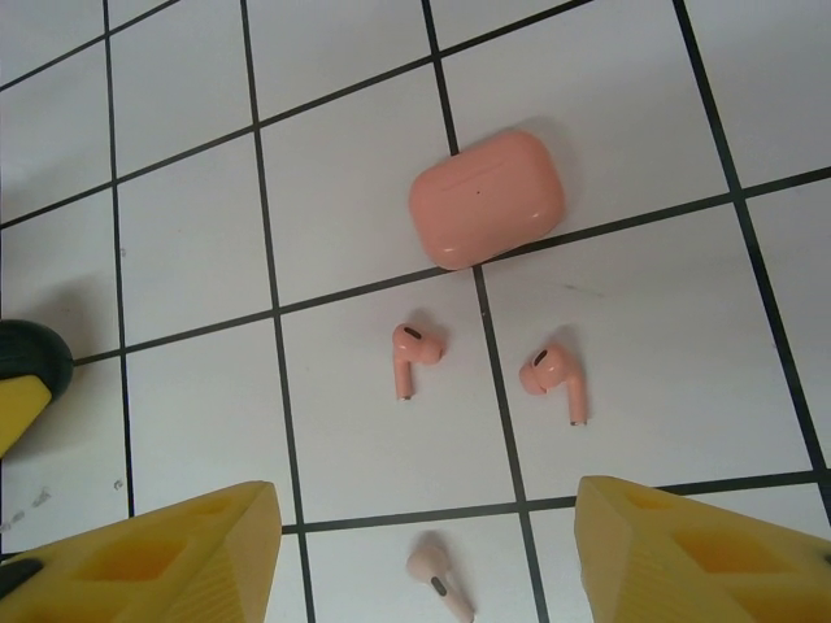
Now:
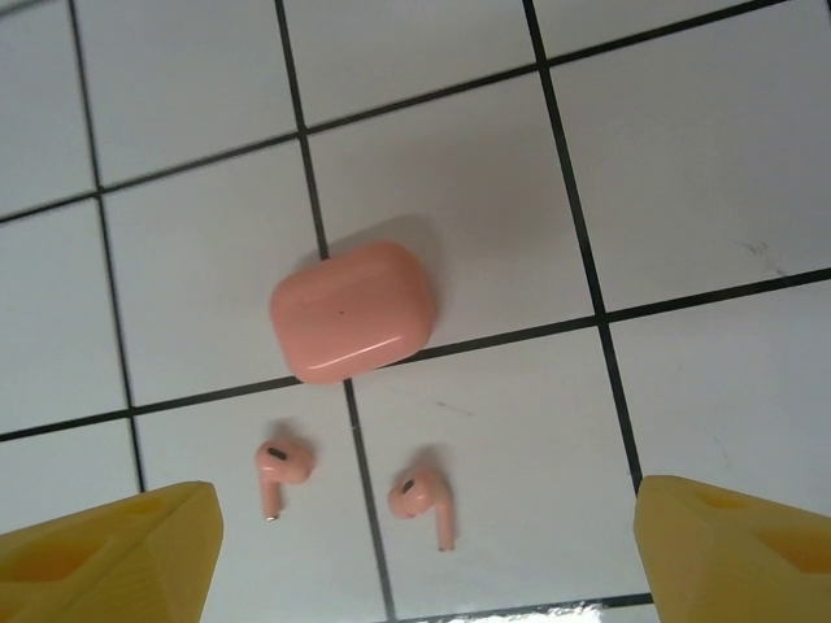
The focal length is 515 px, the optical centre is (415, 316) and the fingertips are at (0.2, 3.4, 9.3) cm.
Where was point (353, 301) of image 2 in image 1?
[489, 182]
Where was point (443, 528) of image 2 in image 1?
[575, 402]
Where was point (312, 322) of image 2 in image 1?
[450, 205]
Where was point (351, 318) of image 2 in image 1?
[487, 197]
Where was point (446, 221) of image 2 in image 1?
[575, 119]
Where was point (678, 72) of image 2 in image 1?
out of view
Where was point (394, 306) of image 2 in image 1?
[529, 185]
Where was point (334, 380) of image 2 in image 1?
[468, 263]
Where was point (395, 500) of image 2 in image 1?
[527, 374]
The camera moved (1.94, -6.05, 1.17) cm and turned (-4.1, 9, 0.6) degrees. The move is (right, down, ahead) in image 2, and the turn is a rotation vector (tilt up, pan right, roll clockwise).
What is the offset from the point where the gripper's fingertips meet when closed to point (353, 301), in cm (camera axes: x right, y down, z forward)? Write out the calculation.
In image 1: (489, 182)
Lens distortion: small
Corrected for the turn = (489, 182) rotated by (4.1, -9, -0.6) degrees = (407, 143)
Shift in y = 143 − 301 = -158 px
Pixels from centre = 143 − 316 = -173 px
Depth = (focal length × move down − pixels from centre × move ahead) / shift = (515 × (-6.05) − (-173) × 1.17) / (-158) = (-3115.75 − (-202.41)) / (-158) = -2913.34 / (-158) = 18.4 cm
Right of the camera = (x − centre x) × depth / focal length = (353 − 415) × 18.4 / 515 = -2.2 cm
Down from the camera = (y − centre y) × depth / focal length = (301 − 316) × 18.4 / 515 = -0.5 cm
From the fingertips = (right, down, depth) − fingertips = (-2.2, -0.5, 18.4) − (0.2, 3.4, 9.3) = (-2.4, -3.9, 9.1) cm
Between the fingers? no
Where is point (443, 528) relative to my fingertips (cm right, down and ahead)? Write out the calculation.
In image 1: (575, 402)
Lens distortion: small
Corrected for the turn = (575, 402) rotated by (4.1, -9, -0.6) degrees = (489, 361)
Shift in y = 361 − 528 = -167 px
Pixels from centre = 361 − 316 = 45 px
Depth = (focal length × move down − pixels from centre × move ahead) / shift = (515 × (-6.05) − 45 × 1.17) / (-167) = (-3115.75 − 52.65) / (-167) = -3168.4 / (-167) = 19.0 cm
Right of the camera = (x − centre x) × depth / focal length = (443 − 415) × 19.0 / 515 = 1.0 cm
Down from the camera = (y − centre y) × depth / focal length = (528 − 316) × 19.0 / 515 = 7.8 cm
From the fingertips = (right, down, depth) − fingertips = (1.0, 7.8, 19.0) − (0.2, 3.4, 9.3) = (0.8, 4.4, 9.7) cm
Between the fingers? no
